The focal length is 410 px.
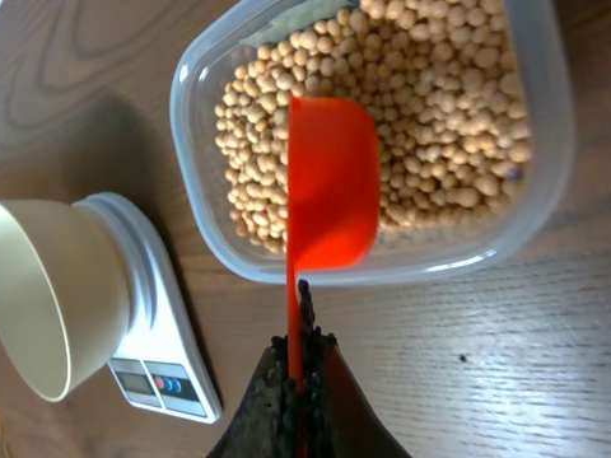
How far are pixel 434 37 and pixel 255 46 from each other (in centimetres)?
7.7

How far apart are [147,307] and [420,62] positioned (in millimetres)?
281

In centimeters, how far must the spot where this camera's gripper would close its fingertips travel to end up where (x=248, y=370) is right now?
25.0

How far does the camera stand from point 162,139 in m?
0.323

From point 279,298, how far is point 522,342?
15.1 centimetres

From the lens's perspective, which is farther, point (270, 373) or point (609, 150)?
point (609, 150)

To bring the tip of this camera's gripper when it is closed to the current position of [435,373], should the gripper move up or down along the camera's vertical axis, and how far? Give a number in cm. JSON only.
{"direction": "down", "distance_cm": 4.6}

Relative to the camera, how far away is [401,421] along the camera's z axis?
255mm

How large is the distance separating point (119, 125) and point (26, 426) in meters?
0.726

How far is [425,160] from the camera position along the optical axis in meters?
0.173

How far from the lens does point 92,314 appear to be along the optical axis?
291 mm

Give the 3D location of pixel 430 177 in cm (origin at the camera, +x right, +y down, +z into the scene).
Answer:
(5.1, -2.1, 17.2)

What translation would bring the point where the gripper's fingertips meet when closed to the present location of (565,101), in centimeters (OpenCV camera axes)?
(7.6, -7.0, 2.1)

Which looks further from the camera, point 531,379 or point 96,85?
point 96,85

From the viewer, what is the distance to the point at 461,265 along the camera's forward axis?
14.0 centimetres

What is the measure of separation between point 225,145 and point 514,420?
7.97 inches

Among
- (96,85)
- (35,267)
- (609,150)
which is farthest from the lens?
(35,267)

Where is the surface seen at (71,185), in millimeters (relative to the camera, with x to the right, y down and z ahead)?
(-250, -47, 430)

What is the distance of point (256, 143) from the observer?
0.649 feet

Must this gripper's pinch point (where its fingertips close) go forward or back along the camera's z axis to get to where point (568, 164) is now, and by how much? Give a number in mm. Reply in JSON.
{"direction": "forward", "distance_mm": 23}

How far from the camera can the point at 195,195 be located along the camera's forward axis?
0.205 meters

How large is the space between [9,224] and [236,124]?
26.9 cm

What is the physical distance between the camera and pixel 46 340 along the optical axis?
1.229 ft

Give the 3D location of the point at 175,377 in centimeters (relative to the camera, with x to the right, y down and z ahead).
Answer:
(-11.6, 13.2, 36.2)

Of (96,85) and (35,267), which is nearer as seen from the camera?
(96,85)

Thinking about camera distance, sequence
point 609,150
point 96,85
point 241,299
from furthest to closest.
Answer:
point 96,85 → point 241,299 → point 609,150

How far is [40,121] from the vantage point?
1.445 feet
